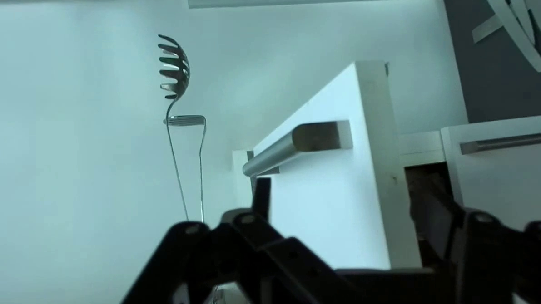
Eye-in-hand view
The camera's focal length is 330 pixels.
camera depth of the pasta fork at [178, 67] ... 43 cm
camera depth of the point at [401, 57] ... 85 cm
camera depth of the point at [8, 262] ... 68 cm
